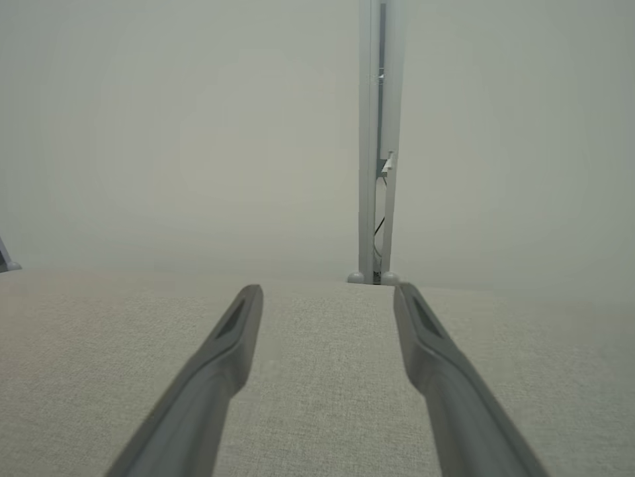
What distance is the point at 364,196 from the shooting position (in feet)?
2.23

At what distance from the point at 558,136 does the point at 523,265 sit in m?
0.25

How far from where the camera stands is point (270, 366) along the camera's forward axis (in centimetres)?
28.6

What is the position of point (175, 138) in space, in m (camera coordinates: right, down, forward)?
(-0.295, -0.208, 0.699)

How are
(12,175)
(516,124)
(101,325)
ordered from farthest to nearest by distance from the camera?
(12,175)
(516,124)
(101,325)

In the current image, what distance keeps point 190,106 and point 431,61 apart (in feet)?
1.51

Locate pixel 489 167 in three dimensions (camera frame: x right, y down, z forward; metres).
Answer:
(0.319, -0.132, 0.608)

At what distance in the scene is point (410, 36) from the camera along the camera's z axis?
0.57m

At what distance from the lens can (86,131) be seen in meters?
0.72

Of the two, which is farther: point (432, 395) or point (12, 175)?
point (12, 175)

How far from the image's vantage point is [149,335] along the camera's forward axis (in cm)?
33.6

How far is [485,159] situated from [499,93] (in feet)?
0.36

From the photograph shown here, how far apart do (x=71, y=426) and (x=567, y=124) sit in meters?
0.77

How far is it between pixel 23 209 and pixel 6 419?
2.611ft

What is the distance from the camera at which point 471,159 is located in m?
0.61

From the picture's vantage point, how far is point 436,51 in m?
0.56

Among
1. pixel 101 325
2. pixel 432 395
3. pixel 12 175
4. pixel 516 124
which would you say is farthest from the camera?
pixel 12 175

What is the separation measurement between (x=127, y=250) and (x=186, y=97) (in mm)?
407

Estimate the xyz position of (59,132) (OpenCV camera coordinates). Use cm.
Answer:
(-56.8, -23.4, 73.4)

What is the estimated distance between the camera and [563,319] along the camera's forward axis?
350mm

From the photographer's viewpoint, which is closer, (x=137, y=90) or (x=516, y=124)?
(x=516, y=124)

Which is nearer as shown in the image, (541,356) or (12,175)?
(541,356)

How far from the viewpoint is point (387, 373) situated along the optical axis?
0.27 metres
